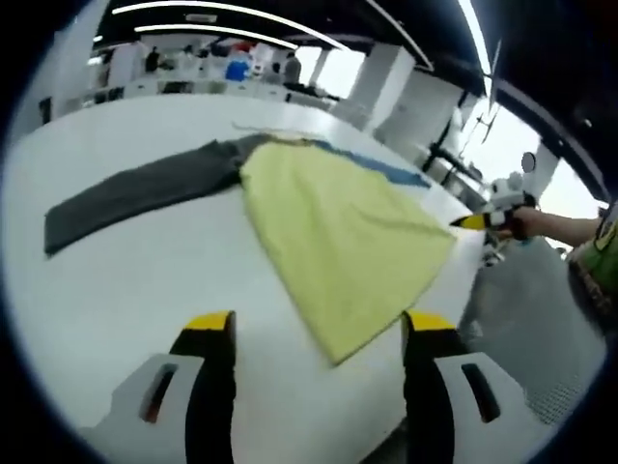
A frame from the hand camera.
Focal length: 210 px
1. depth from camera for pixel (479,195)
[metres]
about 1.774 m
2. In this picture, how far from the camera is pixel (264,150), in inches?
about 14.1 in
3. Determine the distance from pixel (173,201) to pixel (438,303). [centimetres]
about 34.6 cm
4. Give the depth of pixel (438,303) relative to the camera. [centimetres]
about 21.5 cm
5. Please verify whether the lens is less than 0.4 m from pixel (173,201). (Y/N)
Y
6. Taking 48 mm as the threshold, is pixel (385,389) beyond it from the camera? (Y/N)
Y
